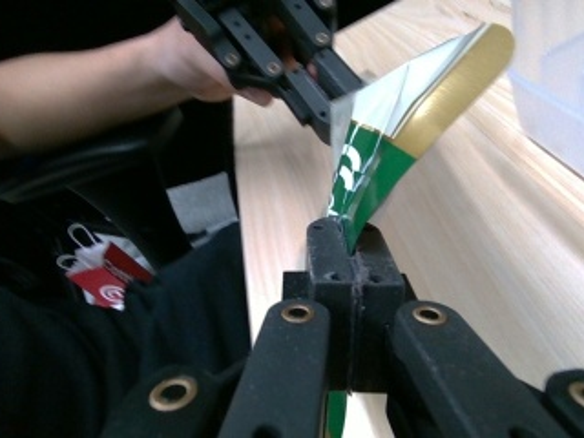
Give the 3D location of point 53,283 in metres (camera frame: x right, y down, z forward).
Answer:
(-0.690, 0.188, 1.160)

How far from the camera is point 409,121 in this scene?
8.0 cm

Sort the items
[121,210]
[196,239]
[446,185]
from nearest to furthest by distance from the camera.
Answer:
[446,185], [121,210], [196,239]

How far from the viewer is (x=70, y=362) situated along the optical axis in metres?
0.28

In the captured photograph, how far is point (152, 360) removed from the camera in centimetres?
30.1

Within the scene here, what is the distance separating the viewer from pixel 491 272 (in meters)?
0.20

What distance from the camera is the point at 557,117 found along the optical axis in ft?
0.64

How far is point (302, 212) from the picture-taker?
293 millimetres

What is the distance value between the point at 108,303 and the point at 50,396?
3.448 ft

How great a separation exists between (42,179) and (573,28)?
1.537ft

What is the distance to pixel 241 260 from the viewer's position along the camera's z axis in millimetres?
346

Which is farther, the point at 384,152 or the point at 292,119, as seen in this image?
the point at 292,119

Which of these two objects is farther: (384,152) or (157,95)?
(157,95)

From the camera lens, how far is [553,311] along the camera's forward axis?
174 millimetres

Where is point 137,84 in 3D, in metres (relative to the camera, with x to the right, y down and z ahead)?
(-0.136, -0.119, 0.352)

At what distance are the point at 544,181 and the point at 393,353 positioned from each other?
0.20m
